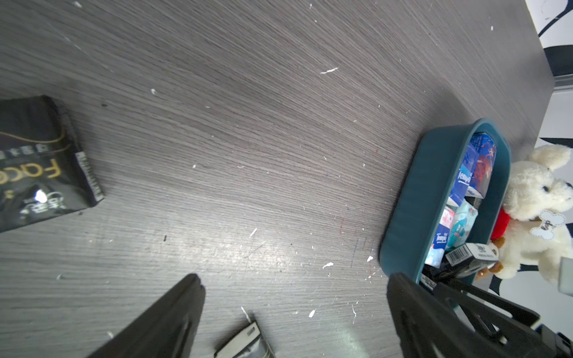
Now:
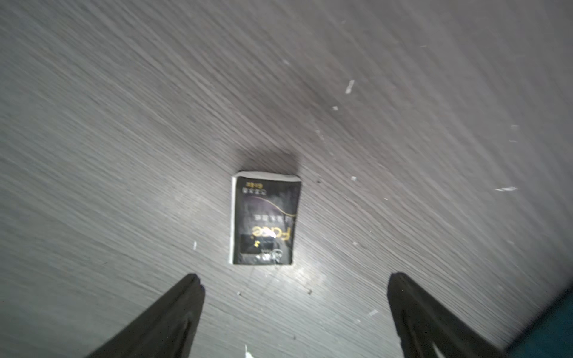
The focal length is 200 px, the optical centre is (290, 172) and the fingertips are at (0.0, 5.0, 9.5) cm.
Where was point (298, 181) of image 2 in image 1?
[38, 97]
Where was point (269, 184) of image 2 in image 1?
out of view
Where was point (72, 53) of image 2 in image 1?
out of view
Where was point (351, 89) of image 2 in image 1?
out of view
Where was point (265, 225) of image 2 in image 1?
[7, 165]
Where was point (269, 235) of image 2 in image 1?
[22, 178]
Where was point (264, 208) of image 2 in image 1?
out of view
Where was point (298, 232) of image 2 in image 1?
[107, 174]
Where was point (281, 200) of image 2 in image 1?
[13, 124]
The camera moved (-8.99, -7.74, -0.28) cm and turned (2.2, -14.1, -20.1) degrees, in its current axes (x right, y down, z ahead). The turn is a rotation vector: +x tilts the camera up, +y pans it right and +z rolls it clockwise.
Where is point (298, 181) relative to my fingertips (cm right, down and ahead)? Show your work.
Match in image 1: (38, 97)
Lens distortion: small
Corrected for the turn = (38, 97) rotated by (-2.2, 14.1, 20.1) degrees = (167, 63)
Disparity in x = 167 − 298 = -131 px
Pixels from centre = 167 − 290 = -123 px
Depth = (focal length × move right − pixels from centre × move ahead) ÷ disparity = (200 × (-8.99) − (-123) × (-0.28)) ÷ (-131) = (-1798 − 34.44) ÷ (-131) = -1832.44 ÷ (-131) = 14.0 cm
Right of the camera = (x − centre x) × depth ÷ focal length = (298 − 290) × 14.0 ÷ 200 = 0.6 cm
Down from the camera = (y − centre y) × depth ÷ focal length = (181 − 172) × 14.0 ÷ 200 = 0.6 cm
From the fingertips = (right, down, depth) − fingertips = (0.6, 0.6, 14.0) − (0.0, 5.0, 9.5) = (0.6, -4.4, 4.5) cm
Between the fingers? no
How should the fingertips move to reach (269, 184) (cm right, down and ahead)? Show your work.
Match in image 1: out of view, so can't triangulate
Depth by eye ≈ 13.4 cm
Right of the camera = (x − centre x) × depth ÷ focal length = (269 − 290) × 13.4 ÷ 200 = -1.4 cm
Down from the camera = (y − centre y) × depth ÷ focal length = (184 − 172) × 13.4 ÷ 200 = 0.8 cm
From the fingertips = (right, down, depth) − fingertips = (-1.4, 0.8, 13.4) − (0.0, 5.0, 9.5) = (-1.4, -4.2, 3.9) cm
Between the fingers? no
